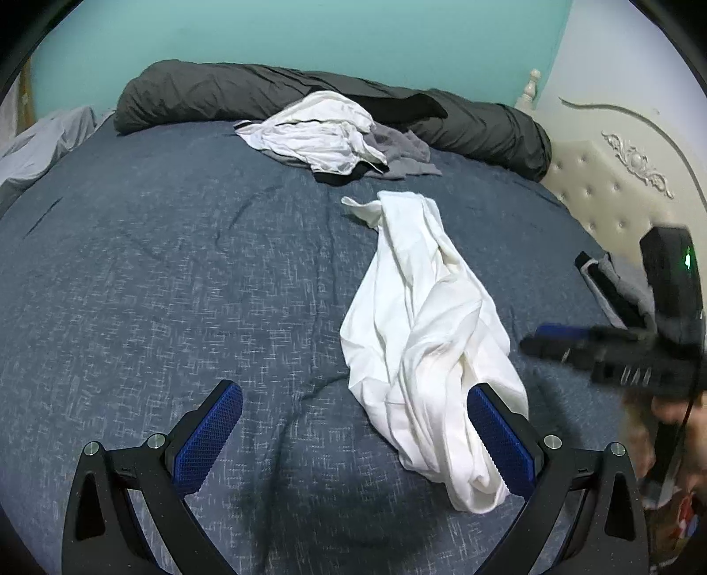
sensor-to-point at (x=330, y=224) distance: 42.0 centimeters
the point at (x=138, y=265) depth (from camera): 28.2 centimeters
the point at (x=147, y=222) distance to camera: 33.4 centimeters
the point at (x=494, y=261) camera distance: 47.3 centimeters
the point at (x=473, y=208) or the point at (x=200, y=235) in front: the point at (x=200, y=235)
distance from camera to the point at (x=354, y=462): 21.2 centimeters
